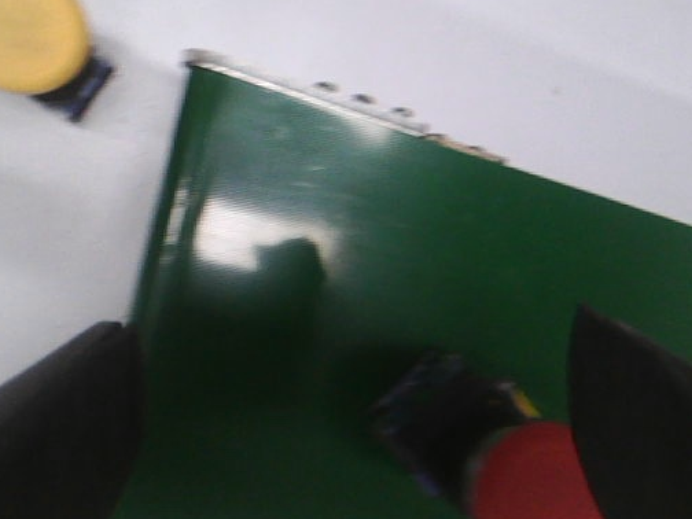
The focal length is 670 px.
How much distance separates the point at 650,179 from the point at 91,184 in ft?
0.86

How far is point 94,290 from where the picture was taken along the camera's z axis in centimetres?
27.0

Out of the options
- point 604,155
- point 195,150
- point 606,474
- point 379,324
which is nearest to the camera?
point 606,474

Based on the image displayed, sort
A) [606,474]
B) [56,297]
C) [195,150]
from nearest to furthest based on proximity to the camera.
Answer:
[606,474]
[195,150]
[56,297]

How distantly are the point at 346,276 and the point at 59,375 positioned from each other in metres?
0.14

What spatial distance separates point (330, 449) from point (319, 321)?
0.140ft

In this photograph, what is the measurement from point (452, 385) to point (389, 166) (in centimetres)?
7.5

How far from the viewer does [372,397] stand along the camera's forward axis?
0.23 m

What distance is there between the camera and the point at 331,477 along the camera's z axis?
23.1cm

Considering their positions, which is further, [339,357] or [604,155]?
[604,155]

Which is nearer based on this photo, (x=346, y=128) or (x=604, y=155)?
(x=346, y=128)

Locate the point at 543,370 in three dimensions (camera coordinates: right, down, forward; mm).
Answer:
(72, 40, 249)

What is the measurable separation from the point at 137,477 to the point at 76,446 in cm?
13.6

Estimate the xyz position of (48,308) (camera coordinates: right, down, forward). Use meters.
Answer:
(-0.115, 0.018, 0.266)

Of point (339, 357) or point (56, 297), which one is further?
point (56, 297)

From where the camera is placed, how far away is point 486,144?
12.15 inches

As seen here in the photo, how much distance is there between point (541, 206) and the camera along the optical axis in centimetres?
24.3

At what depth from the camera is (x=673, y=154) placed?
337 millimetres

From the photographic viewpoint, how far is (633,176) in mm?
331

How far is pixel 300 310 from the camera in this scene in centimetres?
22.3

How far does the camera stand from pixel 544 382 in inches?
9.82

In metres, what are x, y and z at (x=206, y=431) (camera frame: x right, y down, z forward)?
(-0.044, 0.054, 0.219)

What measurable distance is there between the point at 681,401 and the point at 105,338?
0.256 feet
